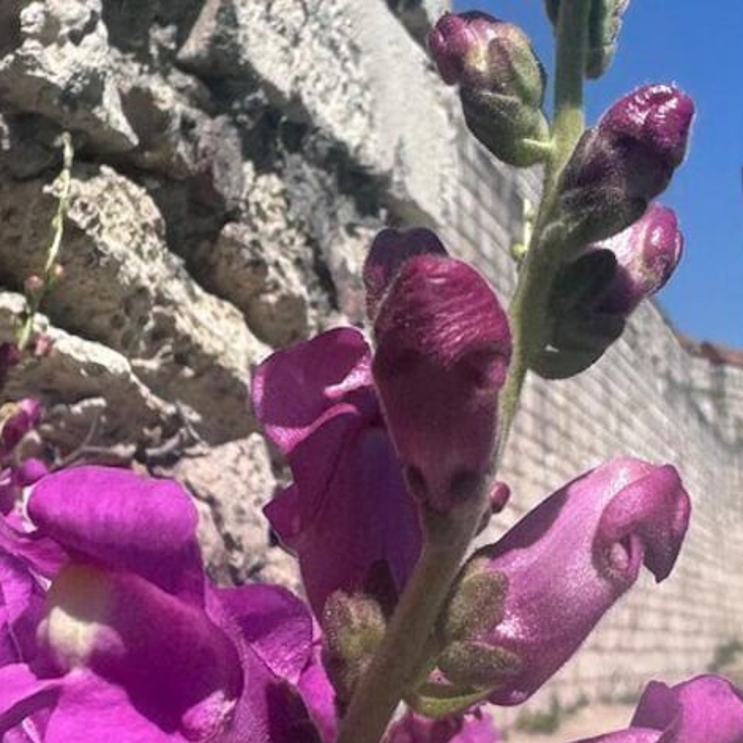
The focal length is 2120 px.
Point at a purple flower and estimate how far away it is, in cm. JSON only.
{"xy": [336, 470], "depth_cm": 22.3}
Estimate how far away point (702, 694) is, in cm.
21.1
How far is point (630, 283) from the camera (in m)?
0.219
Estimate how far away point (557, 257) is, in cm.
21.2
